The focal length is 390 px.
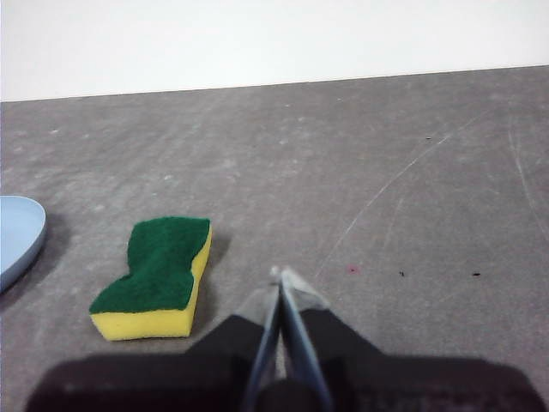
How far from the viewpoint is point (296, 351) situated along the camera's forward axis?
0.321ft

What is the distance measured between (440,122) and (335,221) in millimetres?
264

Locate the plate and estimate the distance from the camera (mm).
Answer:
(17,236), 383 mm

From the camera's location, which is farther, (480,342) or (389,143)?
(389,143)

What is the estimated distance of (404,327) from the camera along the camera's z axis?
0.256 metres

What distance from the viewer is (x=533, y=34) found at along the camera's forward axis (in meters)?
0.661

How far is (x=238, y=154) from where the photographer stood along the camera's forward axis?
0.513m

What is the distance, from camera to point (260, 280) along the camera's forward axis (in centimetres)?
30.9

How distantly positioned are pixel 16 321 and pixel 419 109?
21.47 inches

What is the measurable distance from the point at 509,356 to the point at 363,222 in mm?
158

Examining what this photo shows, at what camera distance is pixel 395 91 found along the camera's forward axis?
2.152ft

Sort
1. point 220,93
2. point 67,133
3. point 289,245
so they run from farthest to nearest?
point 220,93 > point 67,133 > point 289,245

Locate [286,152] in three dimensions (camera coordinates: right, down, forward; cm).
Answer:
(0.7, -6.8, 50.2)

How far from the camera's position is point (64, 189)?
0.480m

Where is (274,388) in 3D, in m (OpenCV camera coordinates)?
(-0.002, 0.042, 0.089)

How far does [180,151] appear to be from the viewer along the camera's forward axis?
1.778 ft

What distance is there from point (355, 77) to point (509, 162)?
1.289 ft

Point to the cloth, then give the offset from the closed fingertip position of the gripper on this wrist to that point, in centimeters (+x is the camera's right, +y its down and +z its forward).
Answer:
(159,275), offset (-8.6, 2.4, 14.0)

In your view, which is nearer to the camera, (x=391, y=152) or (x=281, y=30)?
(x=391, y=152)
